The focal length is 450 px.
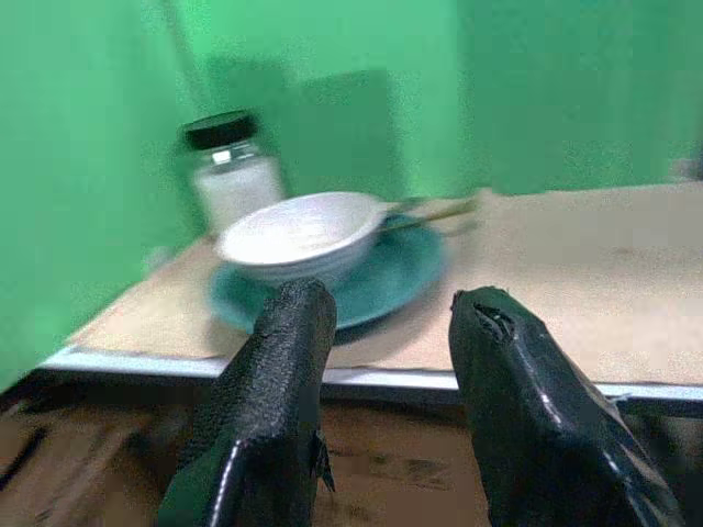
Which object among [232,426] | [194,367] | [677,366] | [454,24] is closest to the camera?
[232,426]

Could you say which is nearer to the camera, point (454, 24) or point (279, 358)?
point (279, 358)

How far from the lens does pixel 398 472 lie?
1.863 ft

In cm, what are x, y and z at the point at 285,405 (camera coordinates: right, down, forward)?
(-1.0, 1.9, 6.2)

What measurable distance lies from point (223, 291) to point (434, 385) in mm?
221

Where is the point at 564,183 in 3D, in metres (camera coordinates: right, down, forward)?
(0.247, -0.096, 0.527)

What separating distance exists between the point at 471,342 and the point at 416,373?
0.240 metres

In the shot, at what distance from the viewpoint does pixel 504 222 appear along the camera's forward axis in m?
0.487

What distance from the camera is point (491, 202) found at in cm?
53.5

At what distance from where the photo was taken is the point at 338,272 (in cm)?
38.7

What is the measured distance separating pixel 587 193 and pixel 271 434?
0.541 meters

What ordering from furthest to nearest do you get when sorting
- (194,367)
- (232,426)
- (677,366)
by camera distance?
(194,367) → (677,366) → (232,426)

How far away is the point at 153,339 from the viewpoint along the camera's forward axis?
421mm

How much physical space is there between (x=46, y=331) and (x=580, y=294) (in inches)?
19.26

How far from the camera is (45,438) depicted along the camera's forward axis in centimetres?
57.1

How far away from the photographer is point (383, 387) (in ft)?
1.039

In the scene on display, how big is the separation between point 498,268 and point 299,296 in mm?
357

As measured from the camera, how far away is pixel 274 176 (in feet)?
1.913

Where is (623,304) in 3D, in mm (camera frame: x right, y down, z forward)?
(205, 30, 339)

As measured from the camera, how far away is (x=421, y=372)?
318mm

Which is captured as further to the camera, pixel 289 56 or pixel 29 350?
pixel 289 56

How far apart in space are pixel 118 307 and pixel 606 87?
1.877ft

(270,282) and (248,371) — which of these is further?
(270,282)
